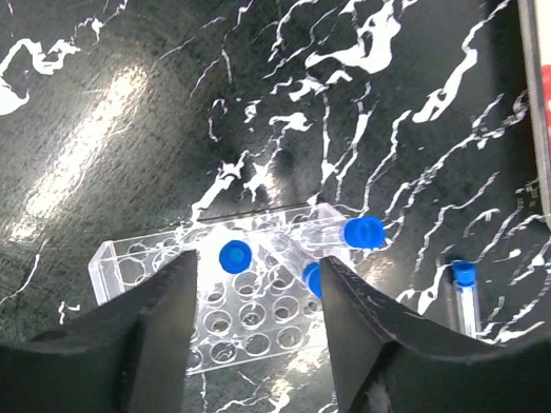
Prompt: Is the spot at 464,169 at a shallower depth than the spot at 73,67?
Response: nope

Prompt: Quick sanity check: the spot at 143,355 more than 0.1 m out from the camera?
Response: nope

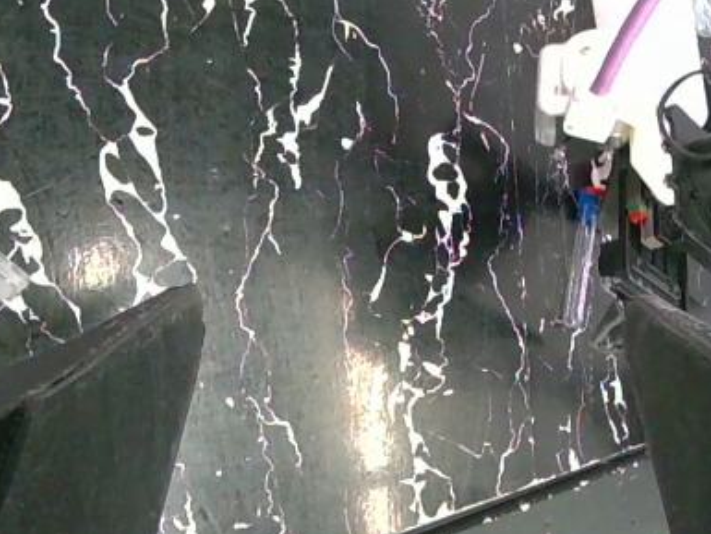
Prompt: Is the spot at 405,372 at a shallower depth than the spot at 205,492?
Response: nope

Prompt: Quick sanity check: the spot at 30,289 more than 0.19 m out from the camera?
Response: yep

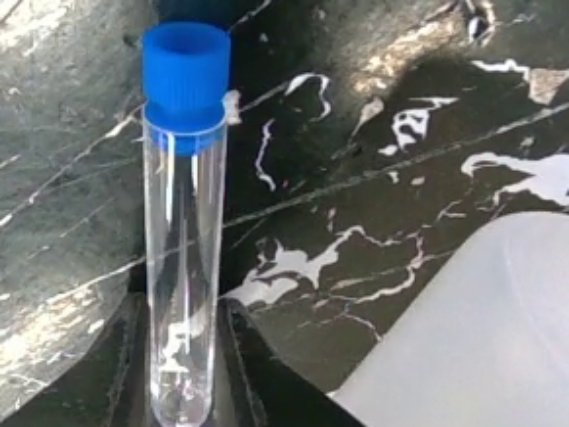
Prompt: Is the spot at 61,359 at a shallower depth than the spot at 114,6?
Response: nope

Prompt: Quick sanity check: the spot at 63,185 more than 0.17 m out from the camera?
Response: nope

